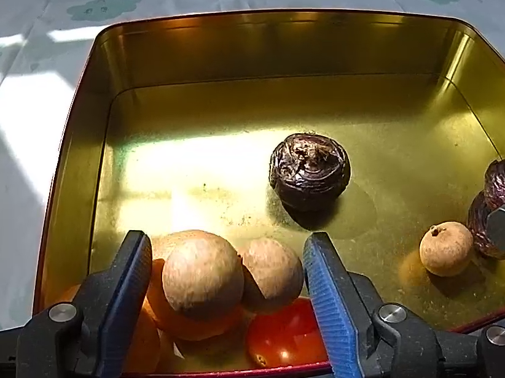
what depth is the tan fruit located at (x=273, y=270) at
approx. 11.0 cm
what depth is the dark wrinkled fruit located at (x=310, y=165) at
approx. 16.3 cm
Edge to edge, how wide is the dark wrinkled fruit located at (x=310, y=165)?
approx. 3.6 cm
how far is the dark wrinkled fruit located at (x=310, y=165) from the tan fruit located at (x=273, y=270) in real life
approx. 6.4 cm
